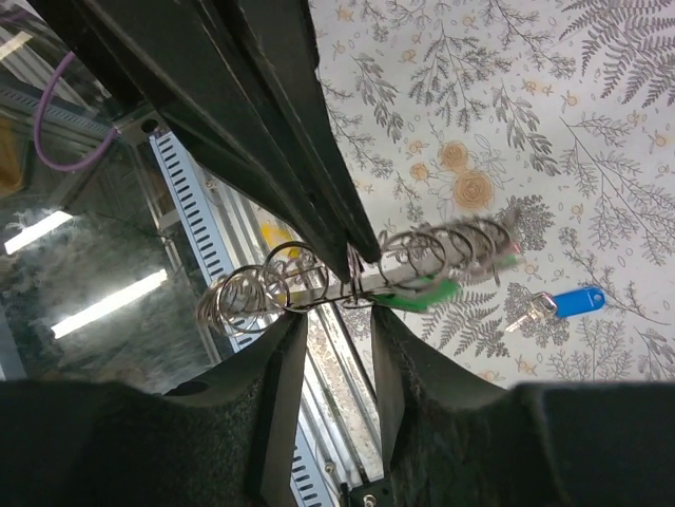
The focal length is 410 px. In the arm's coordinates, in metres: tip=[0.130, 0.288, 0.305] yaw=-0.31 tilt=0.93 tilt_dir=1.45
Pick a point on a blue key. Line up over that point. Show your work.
Blue key: pixel (584, 300)
Where the gripper would land: (408, 285)
Gap right in the image ≈ 0.168 m
Gap up in the image ≈ -0.013 m
Image right, in the arm's axes = (cos(yaw), sin(yaw)) = (cos(-0.31), sin(-0.31)) = (0.952, -0.305)
Image up, in the arm's axes = (-sin(yaw), cos(yaw)) = (0.305, 0.952)
Move = gap right × image right + gap up × image up = 0.168 × (0.952, -0.305) + (-0.013) × (0.305, 0.952) = (0.156, -0.064) m
Goal = tip + move = (0.130, 0.288) + (0.156, -0.064) = (0.286, 0.224) m
Distance to move = √(0.156² + (-0.064)²) = 0.169 m
Already lined up (within 0.02 m)? 0.169 ≥ 0.02, so no
